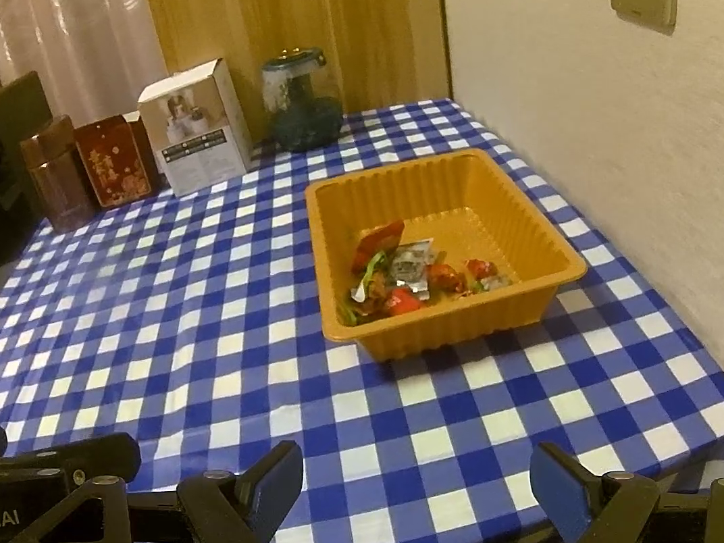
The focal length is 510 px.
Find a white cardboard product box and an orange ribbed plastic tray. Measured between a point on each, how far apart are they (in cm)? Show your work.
White cardboard product box: pixel (190, 113), depth ≈ 67.0 cm
Orange ribbed plastic tray: pixel (457, 198), depth ≈ 59.1 cm
Offset in the image plane ≈ 43.2 cm
Depth offset = 67.0 - 59.1 = 7.9 cm
Straight-line distance = √(offset in the image plane² + depth offset²) = √(43.2² + 7.9²) = 43.9 cm
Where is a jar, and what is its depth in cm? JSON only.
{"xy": [300, 92], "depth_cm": 72.7}
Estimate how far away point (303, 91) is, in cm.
73.0
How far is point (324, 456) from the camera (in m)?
0.37
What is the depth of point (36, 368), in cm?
48.5
